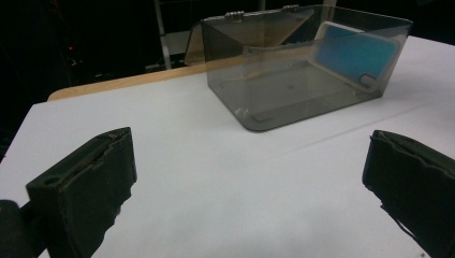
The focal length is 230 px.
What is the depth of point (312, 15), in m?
0.401
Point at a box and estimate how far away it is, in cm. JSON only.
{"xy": [301, 61], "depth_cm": 23.7}
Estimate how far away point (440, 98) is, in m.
0.324
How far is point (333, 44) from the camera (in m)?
0.242
